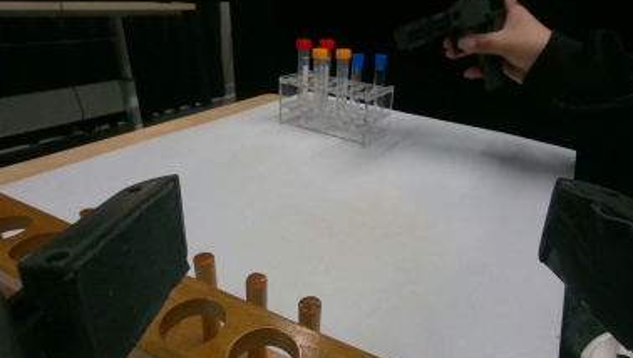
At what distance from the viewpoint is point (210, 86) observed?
2.671 metres

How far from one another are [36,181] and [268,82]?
3.796 feet

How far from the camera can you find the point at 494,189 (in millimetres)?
408

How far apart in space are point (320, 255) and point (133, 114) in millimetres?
1776

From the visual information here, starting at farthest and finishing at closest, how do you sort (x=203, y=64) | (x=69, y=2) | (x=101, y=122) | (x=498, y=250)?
(x=203, y=64) → (x=101, y=122) → (x=69, y=2) → (x=498, y=250)

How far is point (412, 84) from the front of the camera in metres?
0.921

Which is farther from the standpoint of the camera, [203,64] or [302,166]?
[203,64]

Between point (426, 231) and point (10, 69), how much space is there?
207.2cm

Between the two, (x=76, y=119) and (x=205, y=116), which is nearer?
(x=205, y=116)

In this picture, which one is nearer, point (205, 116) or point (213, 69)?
point (205, 116)

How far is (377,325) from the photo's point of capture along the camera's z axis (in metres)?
0.238

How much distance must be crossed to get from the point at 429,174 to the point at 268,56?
1096mm

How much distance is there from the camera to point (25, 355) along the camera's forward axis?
2.13 inches

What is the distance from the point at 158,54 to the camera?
2279 millimetres

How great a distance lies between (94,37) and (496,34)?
2.103 meters

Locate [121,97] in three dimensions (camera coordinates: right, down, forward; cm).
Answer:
(-93.9, -39.2, 177.3)

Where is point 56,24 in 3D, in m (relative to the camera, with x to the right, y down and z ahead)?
(-1.246, -0.743, 1.765)

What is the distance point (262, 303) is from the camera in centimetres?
17.2

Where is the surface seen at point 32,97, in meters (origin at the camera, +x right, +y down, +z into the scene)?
(-1.147, -0.329, 1.496)

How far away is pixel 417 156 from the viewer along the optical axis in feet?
1.592

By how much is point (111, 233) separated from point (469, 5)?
1.447 feet

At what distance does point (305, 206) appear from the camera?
366 millimetres

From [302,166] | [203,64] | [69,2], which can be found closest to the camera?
[302,166]
